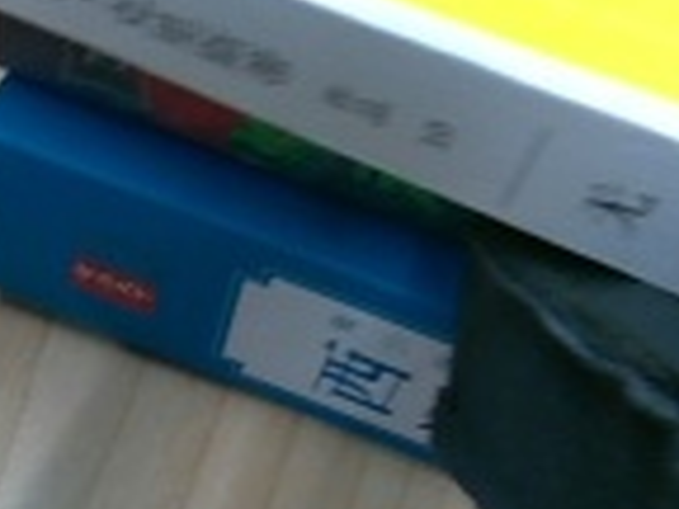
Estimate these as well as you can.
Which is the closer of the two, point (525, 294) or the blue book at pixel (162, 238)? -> Looking at point (525, 294) and the blue book at pixel (162, 238), what sits nearer the lens is point (525, 294).
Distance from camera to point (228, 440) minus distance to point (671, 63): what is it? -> The depth of point (228, 440) minus the depth of point (671, 63) comes out to 42 mm.
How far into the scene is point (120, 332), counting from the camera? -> From the lens, point (120, 332) is about 128 mm away.
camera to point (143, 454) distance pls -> Measured from the camera, point (143, 454) is 126 mm away.
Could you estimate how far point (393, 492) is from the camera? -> The distance between the lens and point (393, 492) is 130 mm.
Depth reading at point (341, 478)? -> The image puts point (341, 478) at a depth of 130 mm.
